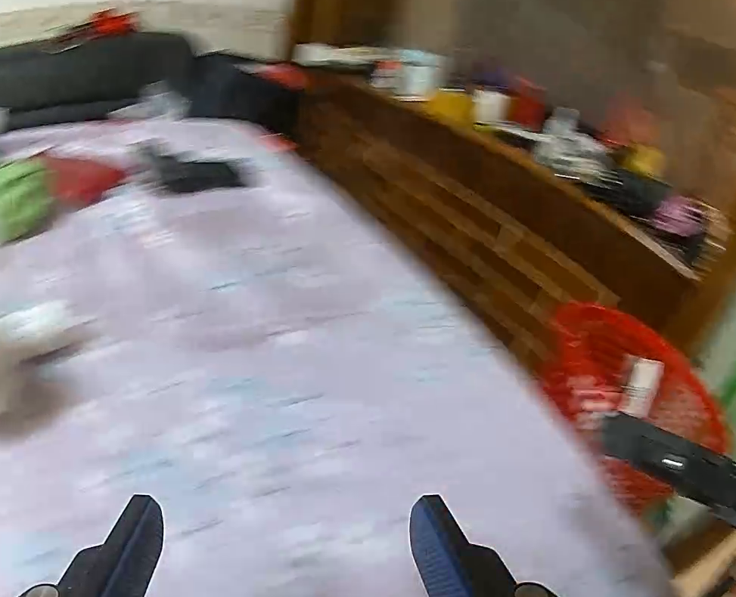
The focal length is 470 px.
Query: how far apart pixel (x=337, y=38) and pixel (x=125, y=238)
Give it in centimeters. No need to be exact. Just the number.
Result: 120
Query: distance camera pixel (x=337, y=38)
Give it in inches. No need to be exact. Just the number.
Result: 51
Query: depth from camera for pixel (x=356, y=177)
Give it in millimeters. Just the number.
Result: 1118
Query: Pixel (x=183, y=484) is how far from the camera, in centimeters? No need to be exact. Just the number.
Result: 20
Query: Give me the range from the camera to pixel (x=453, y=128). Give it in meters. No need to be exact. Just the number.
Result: 0.82
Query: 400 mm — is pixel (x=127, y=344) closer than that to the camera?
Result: Yes
